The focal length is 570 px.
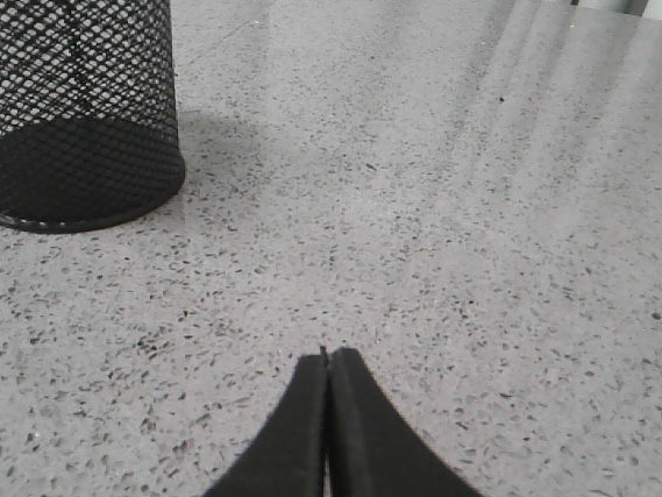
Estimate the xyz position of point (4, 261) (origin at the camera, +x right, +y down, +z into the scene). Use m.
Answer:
(-0.111, 0.004, 0.195)

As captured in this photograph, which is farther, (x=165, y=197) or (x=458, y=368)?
(x=165, y=197)

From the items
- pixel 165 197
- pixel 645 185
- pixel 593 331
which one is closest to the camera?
pixel 593 331

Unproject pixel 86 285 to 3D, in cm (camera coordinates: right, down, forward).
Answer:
(-8.1, 1.2, 19.0)

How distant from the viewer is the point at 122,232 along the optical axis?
213 millimetres

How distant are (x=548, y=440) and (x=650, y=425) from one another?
33 millimetres

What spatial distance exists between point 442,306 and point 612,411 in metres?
0.059

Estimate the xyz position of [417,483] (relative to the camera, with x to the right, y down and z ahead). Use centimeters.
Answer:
(1.0, 2.8, 6.9)

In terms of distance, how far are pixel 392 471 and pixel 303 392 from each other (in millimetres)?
26

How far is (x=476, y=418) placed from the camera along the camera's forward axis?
0.535 feet

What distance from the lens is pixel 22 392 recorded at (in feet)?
0.512

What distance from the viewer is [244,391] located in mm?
162

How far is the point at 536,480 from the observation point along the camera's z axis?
15.0cm

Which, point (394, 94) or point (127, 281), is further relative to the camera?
point (394, 94)

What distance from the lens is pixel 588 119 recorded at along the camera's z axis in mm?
333

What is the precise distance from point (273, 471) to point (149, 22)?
16.9 centimetres

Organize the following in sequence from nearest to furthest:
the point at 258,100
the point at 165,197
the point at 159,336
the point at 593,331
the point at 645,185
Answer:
the point at 159,336, the point at 593,331, the point at 165,197, the point at 645,185, the point at 258,100

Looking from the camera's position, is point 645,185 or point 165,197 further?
point 645,185

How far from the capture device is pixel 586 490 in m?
0.149

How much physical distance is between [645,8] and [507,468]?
1.837 ft

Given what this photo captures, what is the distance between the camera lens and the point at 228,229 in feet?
0.720

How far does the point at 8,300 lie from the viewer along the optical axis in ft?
0.596

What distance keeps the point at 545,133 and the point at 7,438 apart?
283 mm
